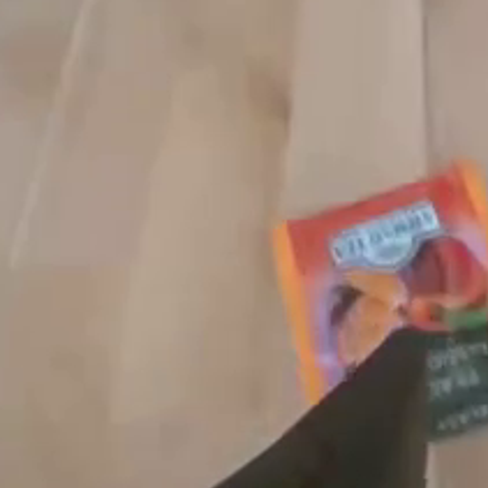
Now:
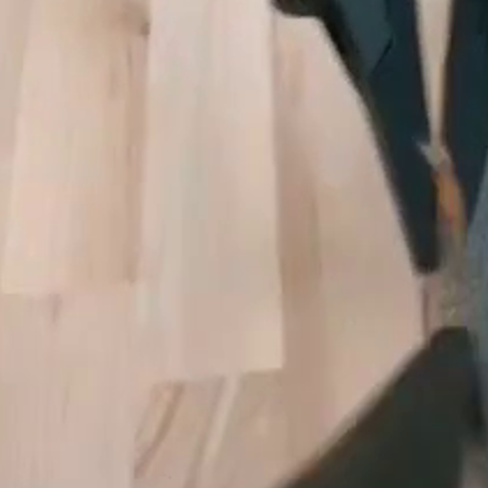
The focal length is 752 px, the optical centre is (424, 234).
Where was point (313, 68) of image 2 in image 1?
[476, 151]
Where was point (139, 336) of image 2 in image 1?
hidden
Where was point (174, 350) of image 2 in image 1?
out of view
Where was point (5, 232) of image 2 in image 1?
[123, 345]
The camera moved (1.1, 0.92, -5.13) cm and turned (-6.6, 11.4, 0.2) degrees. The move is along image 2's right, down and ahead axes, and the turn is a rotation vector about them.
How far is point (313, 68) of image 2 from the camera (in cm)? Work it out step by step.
Same point in image 1: (476, 151)
Lens distortion: small
Without the rotation = (476, 151) rotated by (6.6, -11.4, -0.2) degrees = (325, 61)
Disparity in x = 325 - 313 = 12 px
Pixels from centre = 325 - 424 = -99 px
Depth = (focal length × move right - pixels from centre × move ahead) / disparity = (752 × 1.1 - (-99) × (-5.13)) / 12 = (827.2 - 507.87) / 12 = 319.33 / 12 = 26.6 cm
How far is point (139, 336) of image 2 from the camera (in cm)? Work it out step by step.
Same point in image 1: hidden, so can't triangulate
Depth ≈ 23.5 cm
